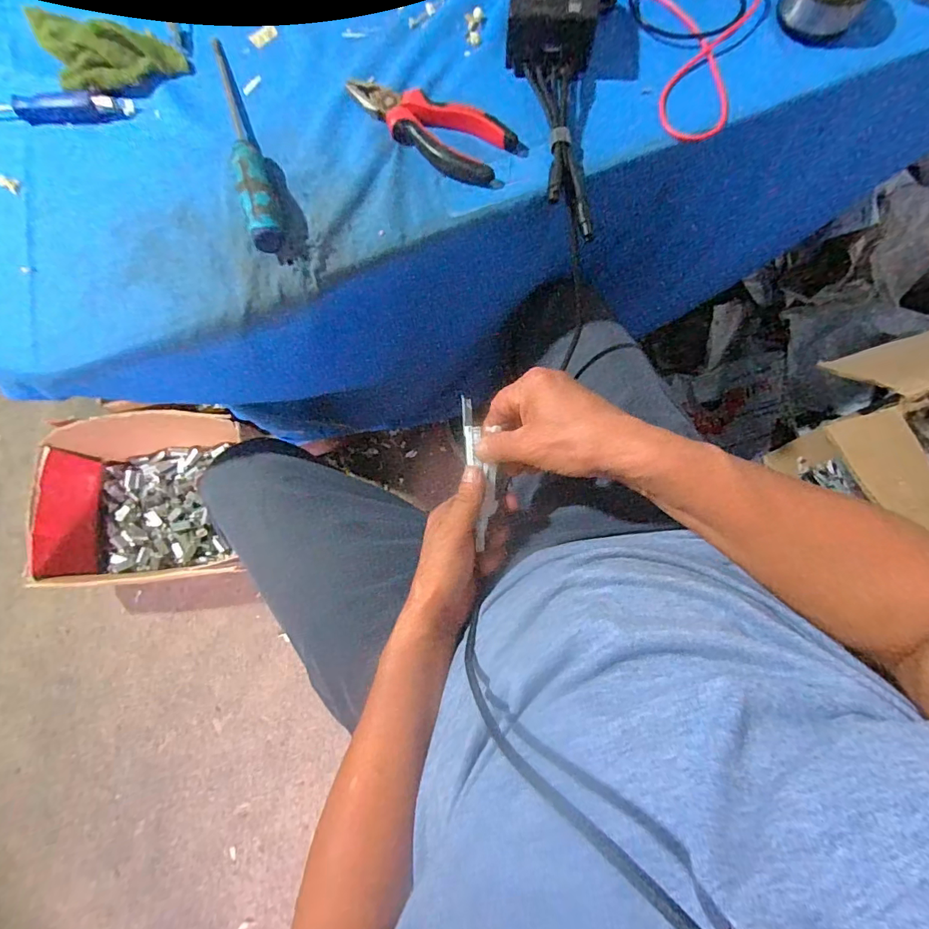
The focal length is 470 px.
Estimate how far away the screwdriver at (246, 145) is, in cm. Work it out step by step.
Edges: (215, 38), (274, 255)
True size parallel to the image plane ≈ 19.3 cm
Size in the image = √((274 - 215)² + (255 - 38)²) = 225 px
Depth = focal length × true size / size in the image = 470 × 19.3 / 225 = 40.3 cm
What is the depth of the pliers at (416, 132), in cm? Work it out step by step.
Edges: (349, 81), (500, 186)
True size parallel to the image plane ≈ 15.7 cm
Size in the image = √((500 - 349)² + (186 - 81)²) = 184 px
Depth = focal length × true size / size in the image = 470 × 15.7 / 184 = 40.1 cm
